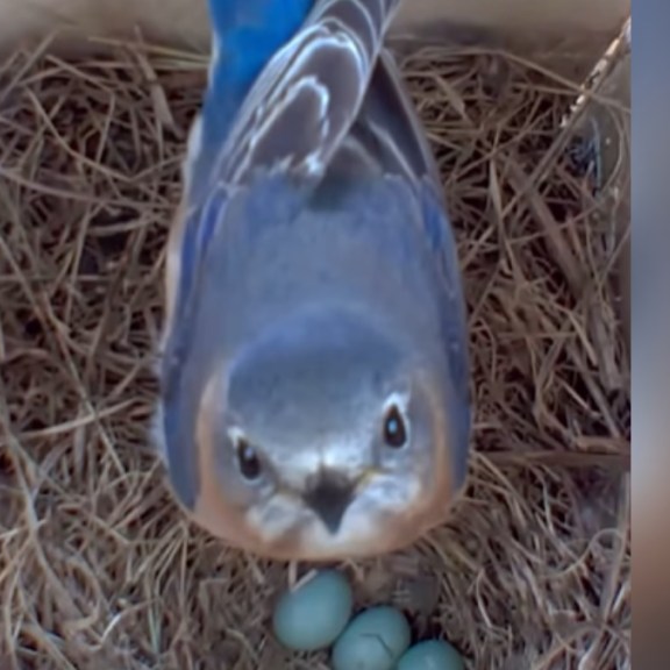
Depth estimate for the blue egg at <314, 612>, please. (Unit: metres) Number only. 0.373
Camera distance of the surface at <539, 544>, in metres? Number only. 0.367
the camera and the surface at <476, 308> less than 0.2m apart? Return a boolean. False
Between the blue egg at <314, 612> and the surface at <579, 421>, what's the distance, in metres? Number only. 0.071
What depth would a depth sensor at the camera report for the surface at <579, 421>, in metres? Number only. 0.365
